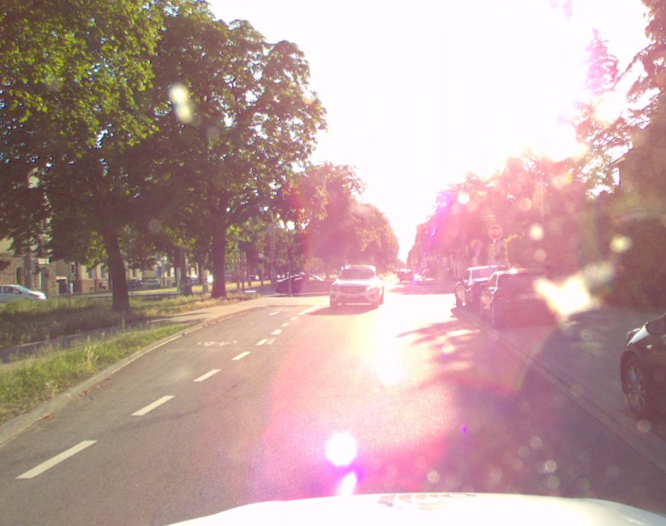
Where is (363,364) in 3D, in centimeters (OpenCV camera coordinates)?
(55, 160, 972)

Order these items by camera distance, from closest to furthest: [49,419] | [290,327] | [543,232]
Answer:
[49,419]
[290,327]
[543,232]

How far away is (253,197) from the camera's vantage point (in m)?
30.1

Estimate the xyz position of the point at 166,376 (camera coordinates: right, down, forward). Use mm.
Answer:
(-2385, 1661, 9397)

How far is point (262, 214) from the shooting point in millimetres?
30254

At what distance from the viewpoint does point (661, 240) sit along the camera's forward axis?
1357 centimetres

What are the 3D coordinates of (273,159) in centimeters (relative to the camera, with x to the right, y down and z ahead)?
(-243, -452, 2749)

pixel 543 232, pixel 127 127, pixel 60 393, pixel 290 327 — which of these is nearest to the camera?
pixel 60 393

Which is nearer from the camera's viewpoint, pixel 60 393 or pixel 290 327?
pixel 60 393

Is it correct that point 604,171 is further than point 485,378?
Yes

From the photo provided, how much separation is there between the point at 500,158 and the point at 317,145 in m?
10.6

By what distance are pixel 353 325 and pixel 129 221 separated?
708 cm

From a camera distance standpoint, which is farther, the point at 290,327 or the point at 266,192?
the point at 266,192

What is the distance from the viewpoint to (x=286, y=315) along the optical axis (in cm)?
2059

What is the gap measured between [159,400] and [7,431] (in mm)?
1794

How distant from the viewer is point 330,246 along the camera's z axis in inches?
2589

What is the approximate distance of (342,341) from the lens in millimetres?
12928

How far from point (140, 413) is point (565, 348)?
6.71m

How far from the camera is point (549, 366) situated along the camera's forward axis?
851 cm

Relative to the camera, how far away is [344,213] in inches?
2691

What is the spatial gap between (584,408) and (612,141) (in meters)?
29.7

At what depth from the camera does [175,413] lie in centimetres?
693

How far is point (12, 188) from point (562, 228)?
18001mm
